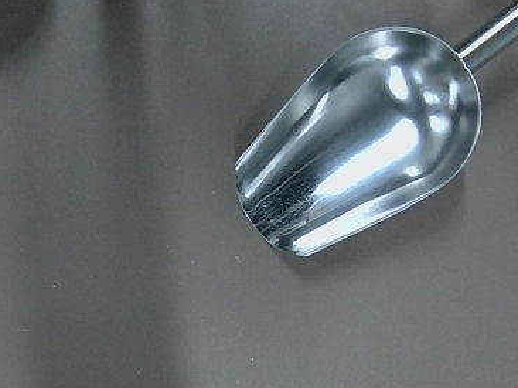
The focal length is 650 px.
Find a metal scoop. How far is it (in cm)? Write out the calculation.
Pixel: (380, 128)
Opposite edges: (373, 30), (477, 134)
Size in pixels = √((477 - 373)² + (134 - 30)²) = 147 px
Actual size ≈ 8.3 cm
Distance = focal length × actual size / size in pixels = 650 × 8.3 / 147 = 36.7 cm
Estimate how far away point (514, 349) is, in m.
0.400
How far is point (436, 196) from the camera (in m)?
0.403
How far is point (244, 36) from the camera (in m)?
0.408
